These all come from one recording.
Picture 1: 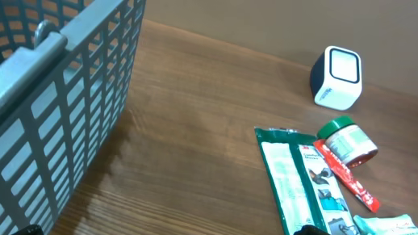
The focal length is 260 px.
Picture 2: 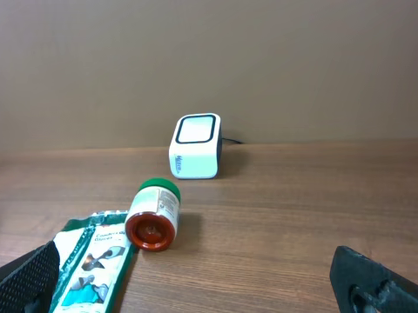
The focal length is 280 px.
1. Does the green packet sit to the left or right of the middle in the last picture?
left
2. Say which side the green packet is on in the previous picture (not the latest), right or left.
right
